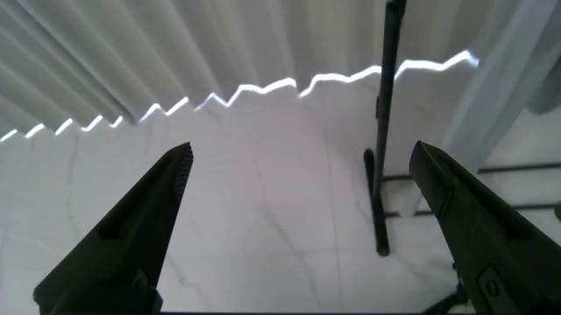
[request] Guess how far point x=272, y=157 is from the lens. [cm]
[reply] ~120.9 cm
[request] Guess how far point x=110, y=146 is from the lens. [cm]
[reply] ~146.0 cm
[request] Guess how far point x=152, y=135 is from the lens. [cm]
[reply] ~143.3 cm
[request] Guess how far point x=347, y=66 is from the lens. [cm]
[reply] ~129.8 cm
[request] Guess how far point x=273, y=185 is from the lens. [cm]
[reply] ~113.9 cm
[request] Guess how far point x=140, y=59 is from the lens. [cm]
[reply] ~121.0 cm
